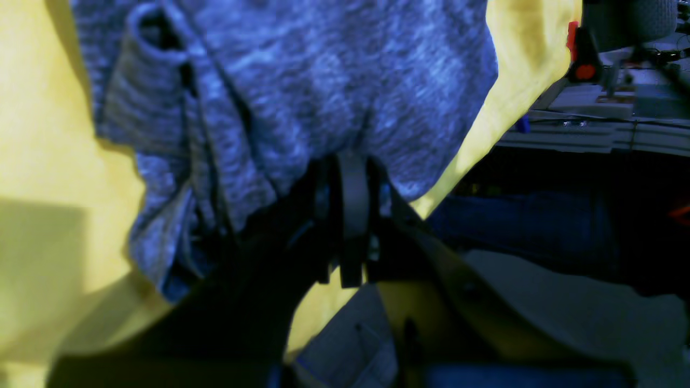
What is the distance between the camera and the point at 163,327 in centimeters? 5.3 centimeters
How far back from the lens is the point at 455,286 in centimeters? 6.4 centimeters
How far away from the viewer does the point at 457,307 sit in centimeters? 5.9 centimeters
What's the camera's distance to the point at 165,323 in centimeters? 5.3 centimeters
